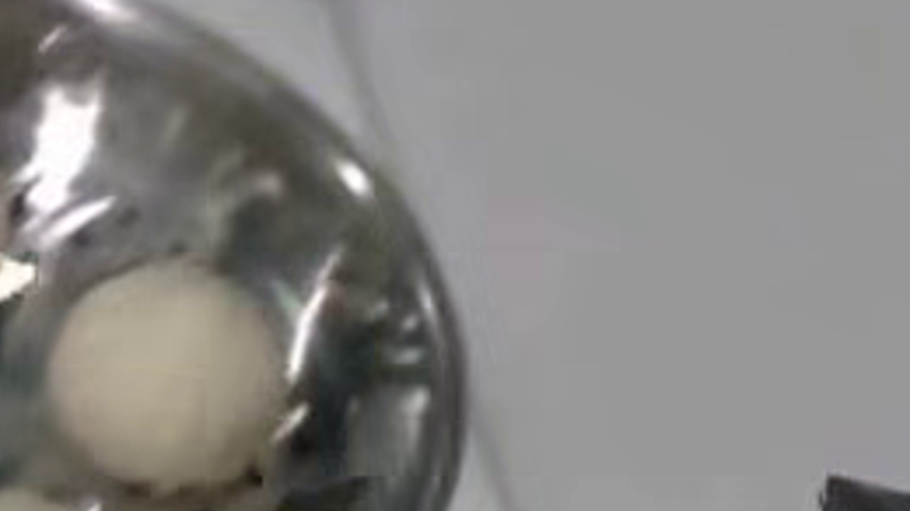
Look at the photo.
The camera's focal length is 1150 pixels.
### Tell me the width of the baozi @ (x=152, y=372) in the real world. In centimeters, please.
7.3 cm

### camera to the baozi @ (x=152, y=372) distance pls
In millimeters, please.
353 mm

